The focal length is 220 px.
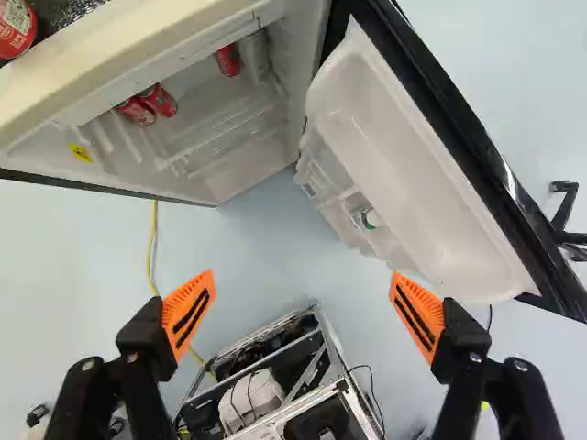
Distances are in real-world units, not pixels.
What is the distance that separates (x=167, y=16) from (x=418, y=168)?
0.34m

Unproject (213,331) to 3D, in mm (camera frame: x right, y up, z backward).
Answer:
(-408, -476, -1006)

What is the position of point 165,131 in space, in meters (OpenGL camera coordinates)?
(-0.386, 0.274, -0.617)

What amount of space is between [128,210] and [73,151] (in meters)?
0.73

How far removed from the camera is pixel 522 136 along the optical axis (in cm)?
108.5

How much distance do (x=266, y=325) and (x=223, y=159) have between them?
0.71 metres

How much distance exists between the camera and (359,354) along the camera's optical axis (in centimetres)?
106.1

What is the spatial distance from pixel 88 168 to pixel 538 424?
53.0 cm

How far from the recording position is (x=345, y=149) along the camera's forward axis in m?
0.38

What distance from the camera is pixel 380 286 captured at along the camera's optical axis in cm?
106.4

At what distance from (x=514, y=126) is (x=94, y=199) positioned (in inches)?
79.12

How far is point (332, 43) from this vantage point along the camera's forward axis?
294 mm

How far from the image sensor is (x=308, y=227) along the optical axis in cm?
102.8

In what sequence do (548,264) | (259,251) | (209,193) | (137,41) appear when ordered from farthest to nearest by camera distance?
(259,251), (209,193), (548,264), (137,41)

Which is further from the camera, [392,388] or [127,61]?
[392,388]

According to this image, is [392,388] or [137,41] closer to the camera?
[137,41]

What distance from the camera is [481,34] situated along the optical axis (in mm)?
1050

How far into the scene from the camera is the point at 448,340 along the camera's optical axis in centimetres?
11.1

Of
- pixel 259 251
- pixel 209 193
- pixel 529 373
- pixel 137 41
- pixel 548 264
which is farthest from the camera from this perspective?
pixel 259 251

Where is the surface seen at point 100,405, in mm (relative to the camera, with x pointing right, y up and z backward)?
(-93, -82, -96)

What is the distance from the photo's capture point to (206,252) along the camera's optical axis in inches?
38.25

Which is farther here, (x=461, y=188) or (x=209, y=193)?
(x=209, y=193)

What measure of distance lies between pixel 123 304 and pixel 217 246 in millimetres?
488
